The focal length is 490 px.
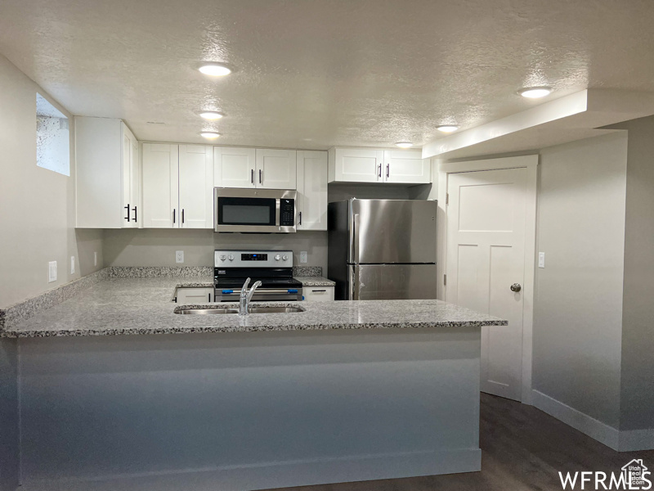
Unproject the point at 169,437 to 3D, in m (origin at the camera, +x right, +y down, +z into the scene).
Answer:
(-0.79, 0.97, 2.48)

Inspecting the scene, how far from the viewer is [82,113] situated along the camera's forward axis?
129 inches

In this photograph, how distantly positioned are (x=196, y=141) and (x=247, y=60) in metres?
2.24

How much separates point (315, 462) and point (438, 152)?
8.70 feet

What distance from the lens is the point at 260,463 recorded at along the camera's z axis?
2.57 meters

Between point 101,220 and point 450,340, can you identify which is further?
point 101,220

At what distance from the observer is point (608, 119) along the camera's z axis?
109 inches

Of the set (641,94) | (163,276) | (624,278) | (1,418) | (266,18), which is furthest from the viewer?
(163,276)

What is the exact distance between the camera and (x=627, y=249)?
307 cm

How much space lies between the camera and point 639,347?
10.2 ft

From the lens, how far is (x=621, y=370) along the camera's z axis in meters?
3.10

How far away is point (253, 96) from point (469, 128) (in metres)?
1.67

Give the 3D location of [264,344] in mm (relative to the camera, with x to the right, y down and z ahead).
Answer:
(-325, 516, 2549)

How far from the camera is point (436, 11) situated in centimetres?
166

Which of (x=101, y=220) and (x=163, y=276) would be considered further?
(x=163, y=276)

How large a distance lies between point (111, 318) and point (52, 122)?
1.48 m

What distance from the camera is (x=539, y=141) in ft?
11.5

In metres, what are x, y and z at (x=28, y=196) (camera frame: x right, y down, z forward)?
(-1.50, -0.24, 2.46)

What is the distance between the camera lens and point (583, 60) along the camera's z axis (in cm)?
210

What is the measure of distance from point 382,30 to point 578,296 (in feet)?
8.25

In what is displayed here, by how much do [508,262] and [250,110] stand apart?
2.39 m

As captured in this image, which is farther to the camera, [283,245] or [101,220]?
[283,245]

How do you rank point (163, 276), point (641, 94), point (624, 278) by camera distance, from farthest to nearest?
point (163, 276) > point (624, 278) > point (641, 94)
